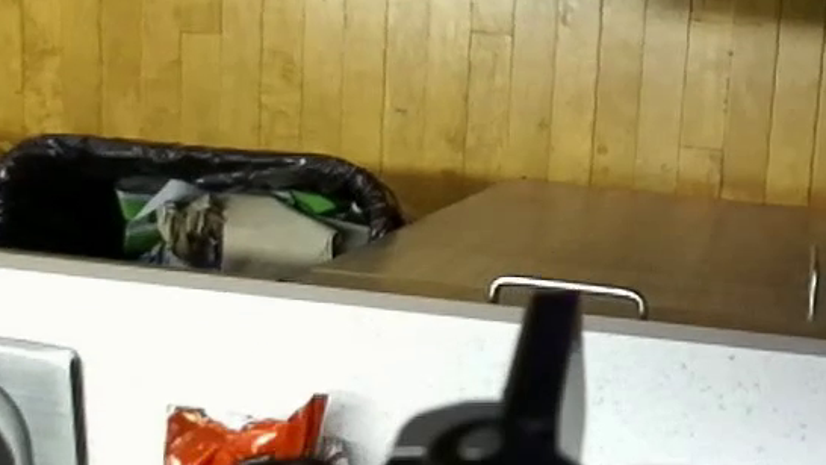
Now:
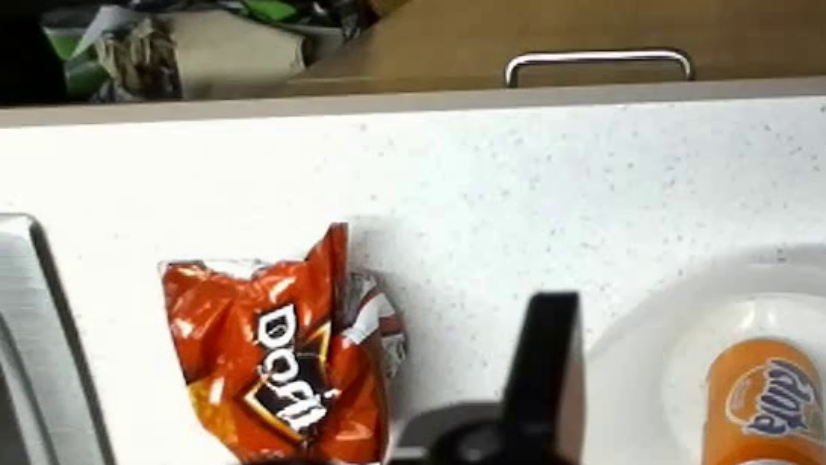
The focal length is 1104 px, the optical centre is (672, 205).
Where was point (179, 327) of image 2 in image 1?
[171, 463]
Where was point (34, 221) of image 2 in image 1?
[75, 356]
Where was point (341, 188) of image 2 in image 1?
[329, 366]
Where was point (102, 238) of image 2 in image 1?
[126, 378]
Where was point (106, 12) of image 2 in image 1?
[173, 185]
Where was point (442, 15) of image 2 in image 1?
[459, 229]
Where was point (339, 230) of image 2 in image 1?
[320, 400]
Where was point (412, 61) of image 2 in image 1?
[421, 266]
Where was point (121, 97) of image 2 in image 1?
[168, 260]
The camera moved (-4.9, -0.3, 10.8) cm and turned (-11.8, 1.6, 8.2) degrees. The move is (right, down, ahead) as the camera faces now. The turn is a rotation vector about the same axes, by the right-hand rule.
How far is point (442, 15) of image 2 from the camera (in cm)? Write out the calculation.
Same point in image 1: (459, 229)
Lens distortion: small
With the camera's turn undone = (459, 229) rotated by (11.8, -1.6, -8.2) degrees = (413, 33)
Shift in x = 413 − 442 = -29 px
Pixels from centre = 413 − 672 = -259 px
Depth = (focal length × move right − pixels from centre × move ahead) / shift = (1104 × (-4.9) − (-259) × 10.8) / (-29) = (-5409.6 − (-2797.2)) / (-29) = -2612.4 / (-29) = 90.1 cm
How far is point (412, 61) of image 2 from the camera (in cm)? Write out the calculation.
Same point in image 1: (421, 266)
Lens distortion: small
With the camera's turn undone = (421, 266) rotated by (11.8, -1.6, -8.2) degrees = (382, 76)
Shift in x = 382 − 412 = -30 px
Pixels from centre = 382 − 672 = -290 px
Depth = (focal length × move right − pixels from centre × move ahead) / shift = (1104 × (-4.9) − (-290) × 10.8) / (-30) = (-5409.6 − (-3132)) / (-30) = -2277.6 / (-30) = 75.9 cm
